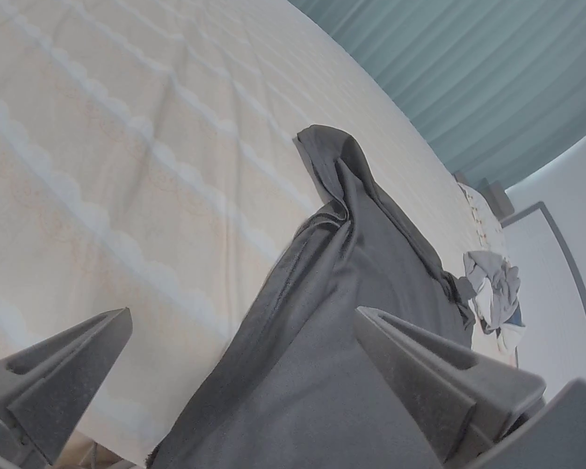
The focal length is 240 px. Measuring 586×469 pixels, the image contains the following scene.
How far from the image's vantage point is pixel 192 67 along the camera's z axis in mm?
213

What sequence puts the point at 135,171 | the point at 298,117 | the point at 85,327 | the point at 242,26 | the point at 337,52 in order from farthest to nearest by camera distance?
the point at 337,52 > the point at 242,26 > the point at 298,117 > the point at 135,171 > the point at 85,327

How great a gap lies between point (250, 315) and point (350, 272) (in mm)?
126

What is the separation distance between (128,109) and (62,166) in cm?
7.5

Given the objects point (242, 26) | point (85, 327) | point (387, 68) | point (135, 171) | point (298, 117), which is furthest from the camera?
point (387, 68)

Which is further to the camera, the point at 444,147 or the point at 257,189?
the point at 444,147

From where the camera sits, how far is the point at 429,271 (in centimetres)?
42.0

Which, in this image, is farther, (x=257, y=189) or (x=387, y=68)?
(x=387, y=68)

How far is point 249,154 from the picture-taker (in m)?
0.224

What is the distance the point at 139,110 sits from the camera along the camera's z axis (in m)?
0.153

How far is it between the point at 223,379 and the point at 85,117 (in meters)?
0.203

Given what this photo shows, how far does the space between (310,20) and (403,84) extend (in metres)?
0.737

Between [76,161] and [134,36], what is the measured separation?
184 millimetres

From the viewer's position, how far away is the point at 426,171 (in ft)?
2.661

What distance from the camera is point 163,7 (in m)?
0.221

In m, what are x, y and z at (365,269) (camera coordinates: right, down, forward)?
(0.082, 0.039, 0.276)

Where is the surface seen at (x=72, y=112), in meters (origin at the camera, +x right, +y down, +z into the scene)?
(-0.156, -0.084, 0.113)

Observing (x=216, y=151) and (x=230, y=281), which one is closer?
(x=230, y=281)

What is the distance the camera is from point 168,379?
0.118 metres

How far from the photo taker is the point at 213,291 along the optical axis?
0.155 metres

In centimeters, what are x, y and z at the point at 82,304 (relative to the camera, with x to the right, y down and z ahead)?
(-10.8, 4.2, 9.7)

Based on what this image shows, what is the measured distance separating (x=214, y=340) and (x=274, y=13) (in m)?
0.837

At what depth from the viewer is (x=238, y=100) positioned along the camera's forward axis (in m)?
0.245
